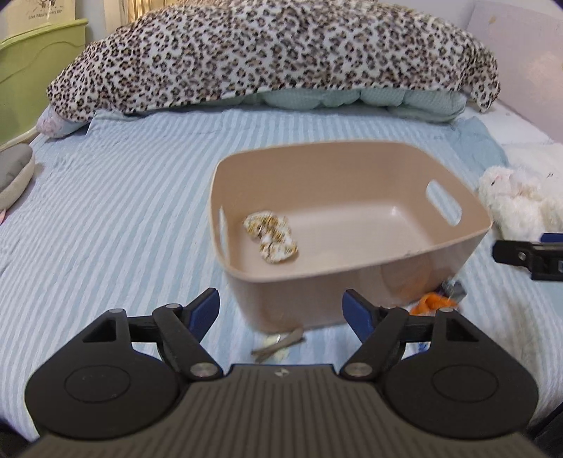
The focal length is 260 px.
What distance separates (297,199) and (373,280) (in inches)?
8.00

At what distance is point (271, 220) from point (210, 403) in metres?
0.312

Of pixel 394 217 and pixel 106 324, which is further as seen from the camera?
pixel 394 217

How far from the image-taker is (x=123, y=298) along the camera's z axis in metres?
0.280

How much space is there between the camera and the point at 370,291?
0.222 m

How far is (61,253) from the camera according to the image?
31.5 centimetres

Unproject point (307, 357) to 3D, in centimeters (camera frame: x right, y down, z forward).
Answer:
(2.5, 12.9, 24.6)

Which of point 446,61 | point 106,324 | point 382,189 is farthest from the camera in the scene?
point 446,61

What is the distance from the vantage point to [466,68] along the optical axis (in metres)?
0.561

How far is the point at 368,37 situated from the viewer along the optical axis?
0.532m

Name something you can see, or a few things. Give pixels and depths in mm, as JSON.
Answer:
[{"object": "bed", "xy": [106, 211], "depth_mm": 385}, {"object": "beige bin", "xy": [328, 296], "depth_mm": 211}]

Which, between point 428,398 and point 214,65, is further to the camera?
point 214,65

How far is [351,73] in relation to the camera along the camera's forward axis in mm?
600

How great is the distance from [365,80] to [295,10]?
27.8 cm

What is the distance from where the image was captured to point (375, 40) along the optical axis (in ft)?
1.752

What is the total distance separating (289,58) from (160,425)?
731 millimetres

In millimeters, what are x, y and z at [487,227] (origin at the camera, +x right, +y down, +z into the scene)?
(215, -3, 215)

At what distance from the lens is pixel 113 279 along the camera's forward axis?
0.297 meters
